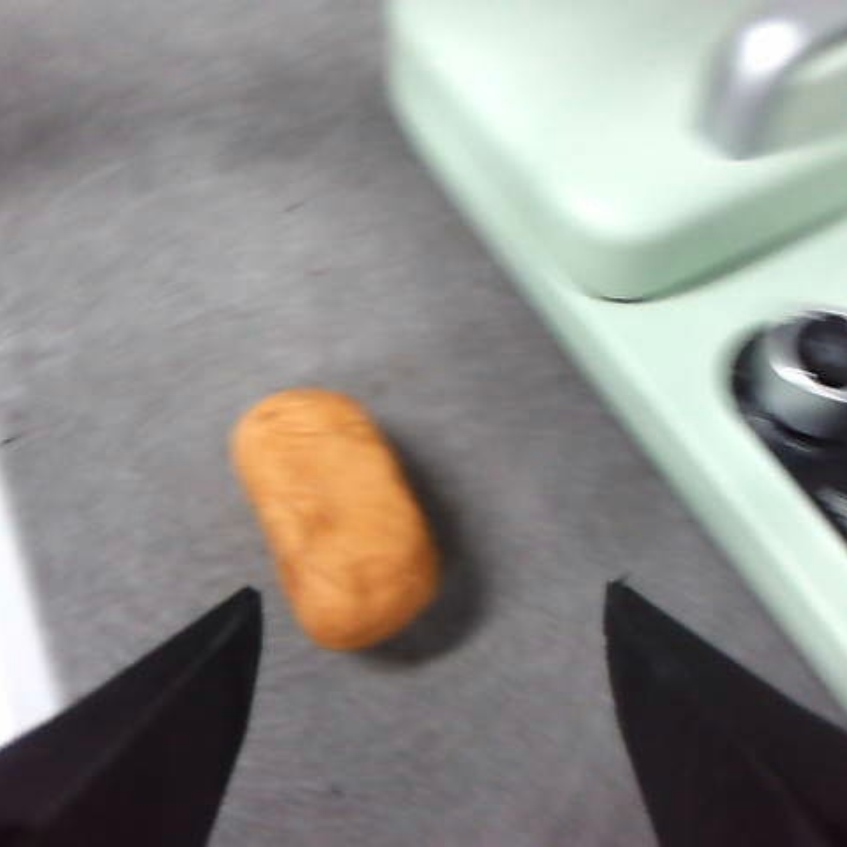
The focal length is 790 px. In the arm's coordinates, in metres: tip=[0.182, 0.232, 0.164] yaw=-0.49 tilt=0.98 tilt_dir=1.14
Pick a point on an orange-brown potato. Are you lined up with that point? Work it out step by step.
Orange-brown potato: at (343, 524)
Going straight down, the gripper lands at: (468, 789)
Gap right in the image: about -0.034 m
Gap up in the image: about 0.061 m
Image right, in the arm's axes = (cos(yaw), sin(yaw)) = (cos(-0.49), sin(-0.49)) = (0.882, -0.471)
Image up, in the arm's axes = (-sin(yaw), cos(yaw)) = (0.471, 0.882)
Move = gap right * image right + gap up * image up = -0.034 * (0.882, -0.471) + 0.061 * (0.471, 0.882) = (-0.001, 0.070) m
Goal = tip + move = (0.182, 0.232) + (-0.001, 0.070) = (0.181, 0.302) m
Distance to move = sqrt((-0.001)^2 + 0.070^2) = 0.070 m
Lined up (within 0.02 m)? 0.070 >= 0.02, so no
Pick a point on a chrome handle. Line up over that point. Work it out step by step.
Chrome handle: at (787, 34)
Going straight down, the gripper lands at: (468, 789)
Gap right in the image: about 0.095 m
Gap up in the image: about 0.166 m
Image right, in the arm's axes = (cos(yaw), sin(yaw)) = (cos(-0.49), sin(-0.49)) = (0.882, -0.471)
Image up, in the arm's axes = (-sin(yaw), cos(yaw)) = (0.471, 0.882)
Move = gap right * image right + gap up * image up = 0.095 * (0.882, -0.471) + 0.166 * (0.471, 0.882) = (0.162, 0.102) m
Goal = tip + move = (0.182, 0.232) + (0.162, 0.102) = (0.344, 0.334) m
Distance to move = sqrt(0.162^2 + 0.102^2) = 0.191 m
Lined up already (within 0.02 m)? 0.191 >= 0.02, so no
